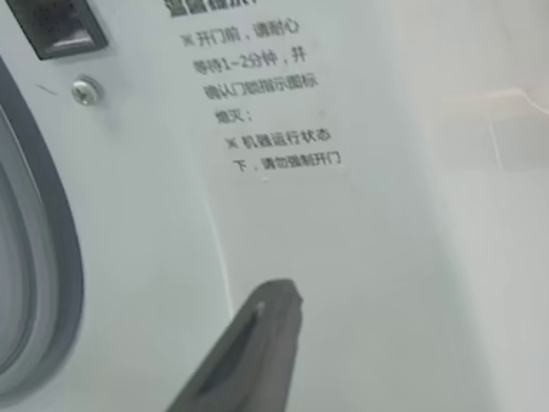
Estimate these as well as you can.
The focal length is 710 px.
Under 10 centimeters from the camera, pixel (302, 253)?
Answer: No
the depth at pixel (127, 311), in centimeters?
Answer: It's 28.6 centimeters away.
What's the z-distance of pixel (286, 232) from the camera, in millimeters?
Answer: Estimated at 199 millimeters.
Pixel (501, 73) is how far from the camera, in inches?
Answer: 9.0 inches from the camera.
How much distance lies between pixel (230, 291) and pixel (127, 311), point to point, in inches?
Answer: Estimated: 3.1 inches.
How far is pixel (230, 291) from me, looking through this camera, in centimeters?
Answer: Approximately 22.2 centimeters.
